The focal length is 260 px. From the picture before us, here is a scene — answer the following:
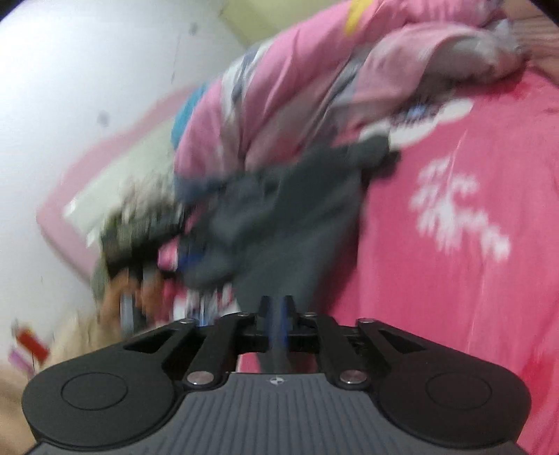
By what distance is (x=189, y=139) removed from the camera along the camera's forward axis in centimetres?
65.6

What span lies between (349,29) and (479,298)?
21.59 inches

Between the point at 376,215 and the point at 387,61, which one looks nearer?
the point at 376,215

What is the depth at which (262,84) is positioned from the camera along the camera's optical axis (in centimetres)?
51.3

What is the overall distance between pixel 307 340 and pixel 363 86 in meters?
0.530

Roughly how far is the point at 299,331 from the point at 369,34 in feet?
1.926

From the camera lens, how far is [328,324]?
88 mm

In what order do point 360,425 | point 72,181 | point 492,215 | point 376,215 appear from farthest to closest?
point 72,181 → point 376,215 → point 492,215 → point 360,425

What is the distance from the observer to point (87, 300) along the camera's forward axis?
1.020m

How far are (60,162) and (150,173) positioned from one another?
1.930ft

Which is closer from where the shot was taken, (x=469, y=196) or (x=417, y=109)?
(x=469, y=196)

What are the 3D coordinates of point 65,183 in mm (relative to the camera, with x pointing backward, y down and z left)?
(-957, -279, 1050)

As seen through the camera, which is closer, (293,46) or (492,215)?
(492,215)

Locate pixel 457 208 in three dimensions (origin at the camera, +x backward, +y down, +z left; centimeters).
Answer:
(-20.8, -3.1, -17.5)

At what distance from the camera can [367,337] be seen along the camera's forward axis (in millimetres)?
75

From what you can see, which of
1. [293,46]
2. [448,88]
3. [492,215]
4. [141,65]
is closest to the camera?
[492,215]

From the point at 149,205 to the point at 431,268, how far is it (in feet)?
3.467

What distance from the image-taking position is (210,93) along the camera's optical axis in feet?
1.898

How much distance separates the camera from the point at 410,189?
277mm

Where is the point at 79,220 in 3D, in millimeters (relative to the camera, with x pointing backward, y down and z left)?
(-978, -91, 939)

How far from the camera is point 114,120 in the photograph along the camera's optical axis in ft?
3.851

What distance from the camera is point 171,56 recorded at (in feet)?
4.740

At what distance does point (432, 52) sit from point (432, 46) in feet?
0.046
